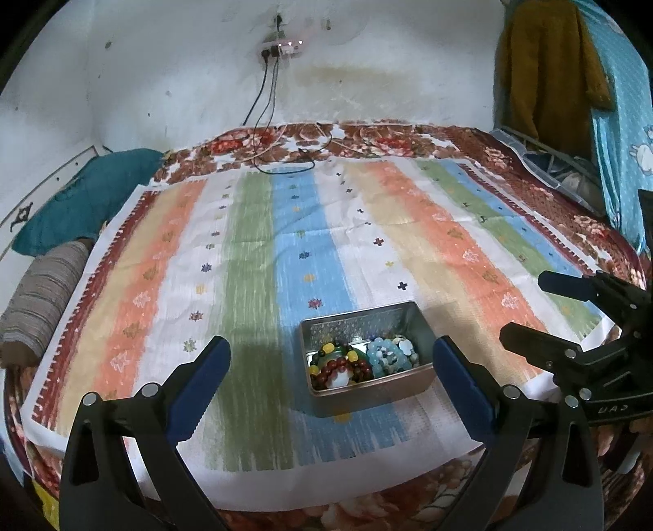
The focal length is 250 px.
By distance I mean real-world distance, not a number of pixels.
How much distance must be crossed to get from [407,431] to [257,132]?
3.655 feet

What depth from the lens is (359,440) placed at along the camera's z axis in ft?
0.705

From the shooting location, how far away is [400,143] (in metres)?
0.918

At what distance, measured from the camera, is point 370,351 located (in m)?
0.300

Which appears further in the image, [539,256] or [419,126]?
[419,126]

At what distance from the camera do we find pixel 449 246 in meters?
0.476

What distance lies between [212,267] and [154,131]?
36.56 inches

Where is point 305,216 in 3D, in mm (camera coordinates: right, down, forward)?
(-56, -119, 553)

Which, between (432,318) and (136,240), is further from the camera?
(136,240)

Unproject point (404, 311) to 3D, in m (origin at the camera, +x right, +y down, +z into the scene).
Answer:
(0.091, 0.051, 0.298)

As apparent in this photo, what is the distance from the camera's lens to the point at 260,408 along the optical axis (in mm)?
243

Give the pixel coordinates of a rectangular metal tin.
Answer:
(364,355)

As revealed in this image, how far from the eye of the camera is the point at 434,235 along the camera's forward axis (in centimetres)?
50.1

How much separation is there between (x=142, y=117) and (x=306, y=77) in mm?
760

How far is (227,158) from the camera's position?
829mm

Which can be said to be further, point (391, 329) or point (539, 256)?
point (539, 256)

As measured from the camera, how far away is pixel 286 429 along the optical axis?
0.225m

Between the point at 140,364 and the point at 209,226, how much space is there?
35.3 cm
